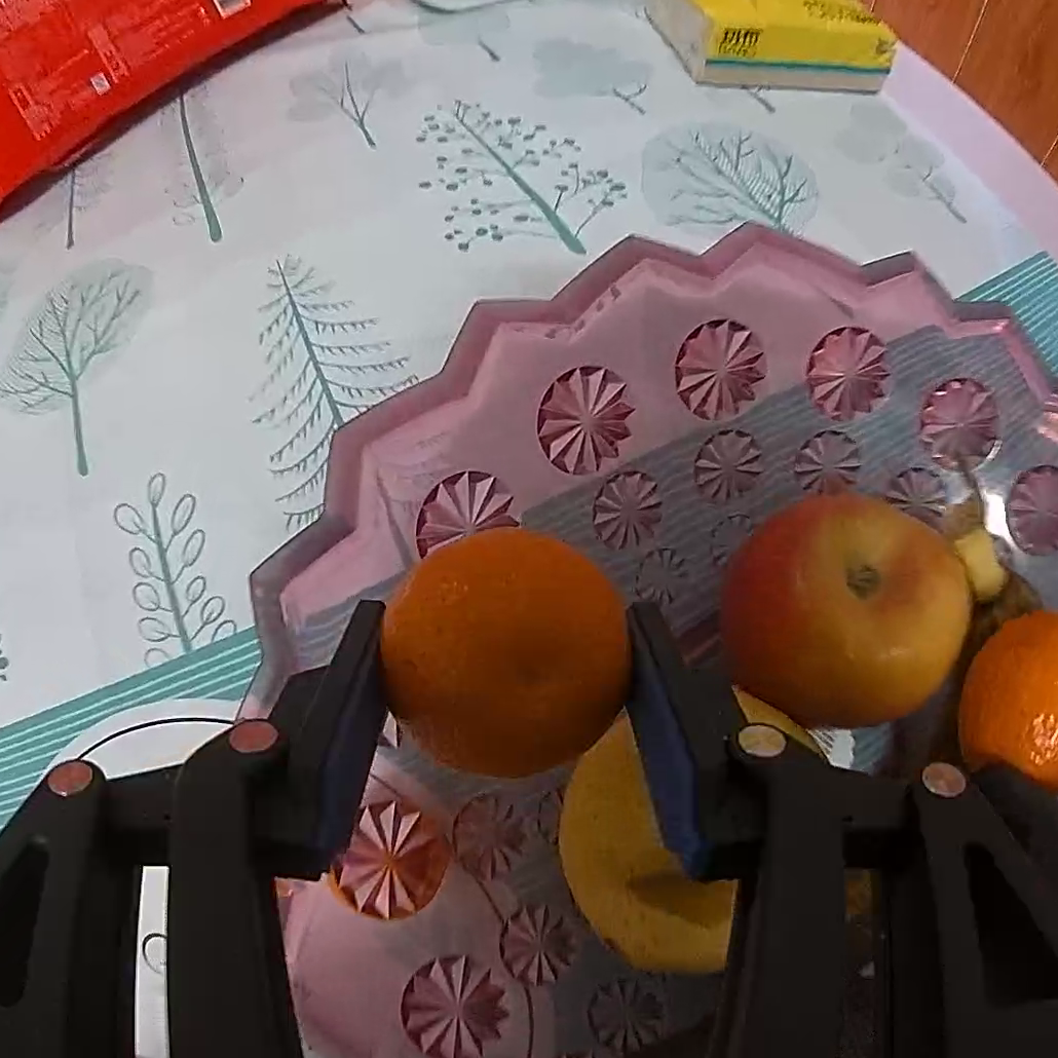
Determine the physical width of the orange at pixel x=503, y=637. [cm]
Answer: 4.1 cm
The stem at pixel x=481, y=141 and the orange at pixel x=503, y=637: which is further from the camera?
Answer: the stem
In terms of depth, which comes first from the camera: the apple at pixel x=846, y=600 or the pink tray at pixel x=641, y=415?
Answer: the apple
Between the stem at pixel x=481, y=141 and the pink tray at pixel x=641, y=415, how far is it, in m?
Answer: 0.189 m
